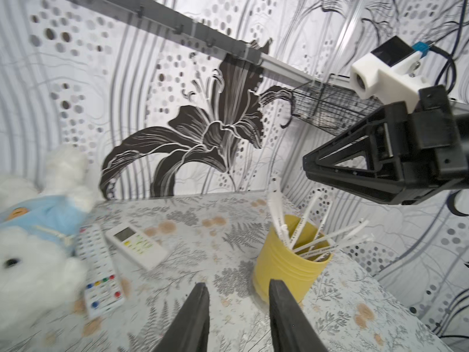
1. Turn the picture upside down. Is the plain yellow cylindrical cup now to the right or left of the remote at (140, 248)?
left
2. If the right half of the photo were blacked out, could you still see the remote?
yes
